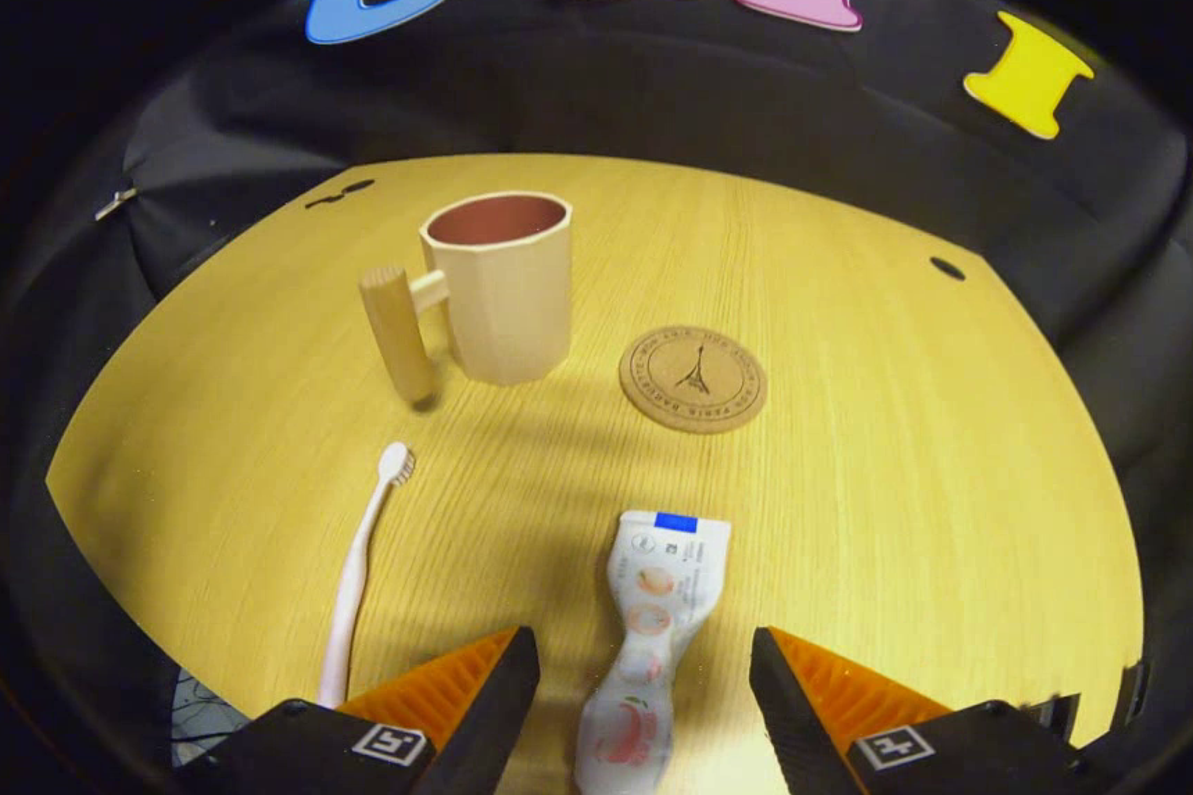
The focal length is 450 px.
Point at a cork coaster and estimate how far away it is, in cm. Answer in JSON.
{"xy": [690, 373], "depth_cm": 27.4}
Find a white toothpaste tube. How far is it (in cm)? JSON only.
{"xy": [670, 550], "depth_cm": 17.6}
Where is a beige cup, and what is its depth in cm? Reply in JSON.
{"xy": [498, 235], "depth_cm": 22.9}
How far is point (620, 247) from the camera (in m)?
0.366
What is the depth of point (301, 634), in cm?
16.0
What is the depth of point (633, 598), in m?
0.163
